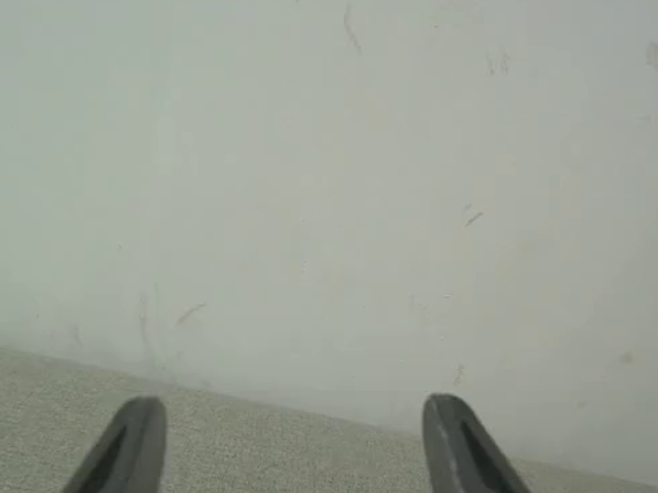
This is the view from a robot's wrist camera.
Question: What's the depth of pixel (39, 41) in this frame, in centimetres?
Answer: 47.4 cm.

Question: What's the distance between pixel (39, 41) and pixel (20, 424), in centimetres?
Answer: 27.8 cm.

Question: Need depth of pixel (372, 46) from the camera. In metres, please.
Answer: 0.464 m.

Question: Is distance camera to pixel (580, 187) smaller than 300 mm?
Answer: No.

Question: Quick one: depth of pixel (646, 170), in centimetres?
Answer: 47.6 cm.

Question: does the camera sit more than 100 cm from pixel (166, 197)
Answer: No.

